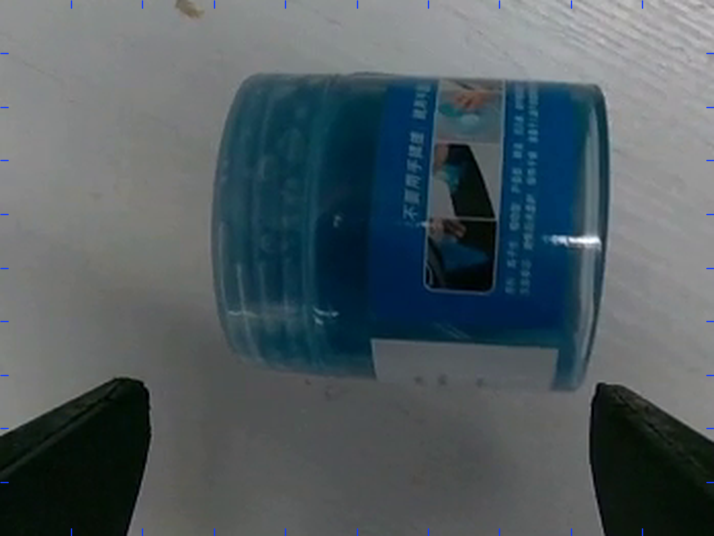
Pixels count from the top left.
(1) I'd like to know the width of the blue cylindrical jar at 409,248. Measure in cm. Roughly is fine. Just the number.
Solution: 7
